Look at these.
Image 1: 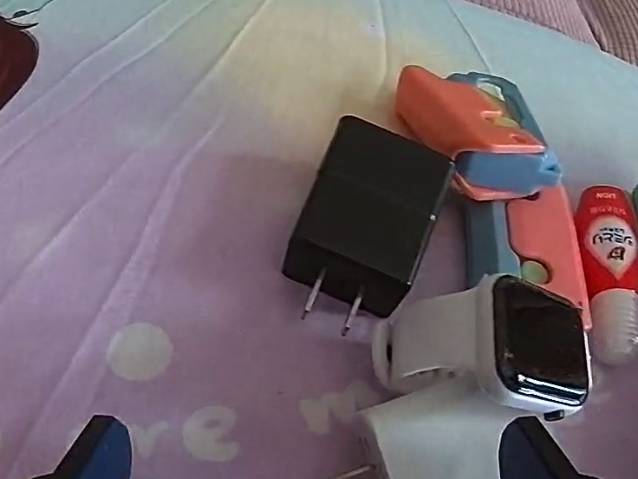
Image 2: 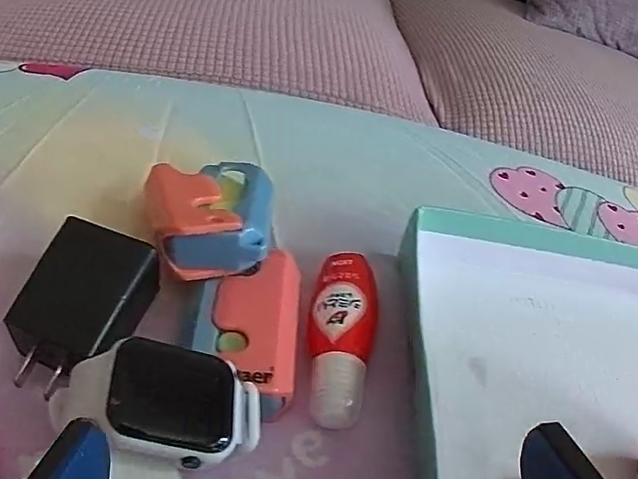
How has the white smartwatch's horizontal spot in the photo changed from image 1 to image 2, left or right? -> Left.
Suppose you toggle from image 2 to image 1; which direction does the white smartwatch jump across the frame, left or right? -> Right.
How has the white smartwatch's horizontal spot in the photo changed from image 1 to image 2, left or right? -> Left.
